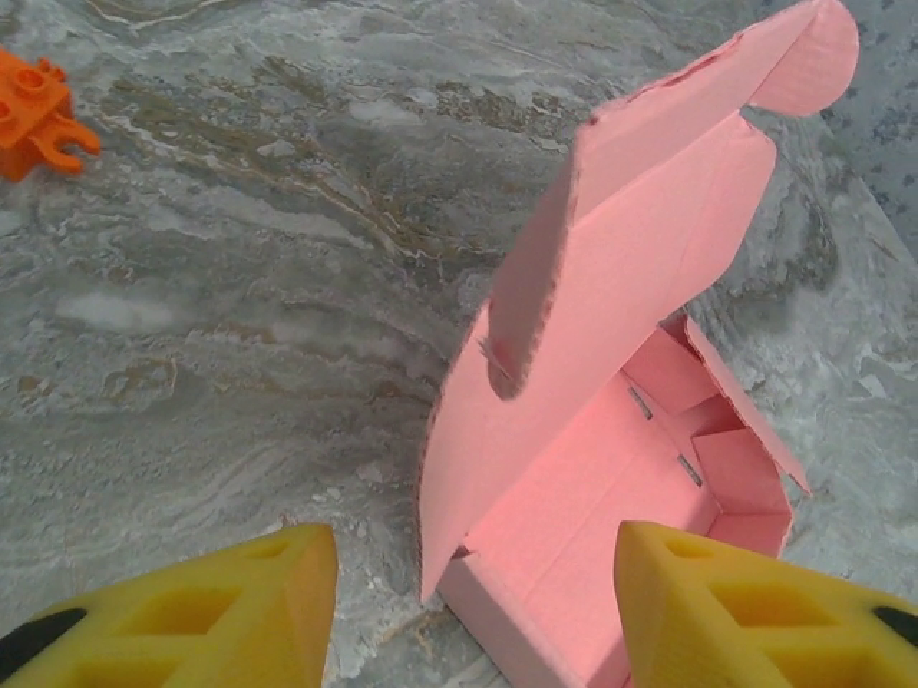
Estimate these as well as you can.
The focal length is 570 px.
Q1. In a vertically flipped version of this photo, is the box at 603,488 on the left or right?
A1. Right

Q2. In photo terms, if a rope tied to the box at 603,488 is pulled rightwards, does the box at 603,488 move toward the centre or away from the centre?
A2. Away from the centre

Q3. Which edge of the image, left or right, is the orange brick at 32,115 closer to than the gripper is?
A3. Left

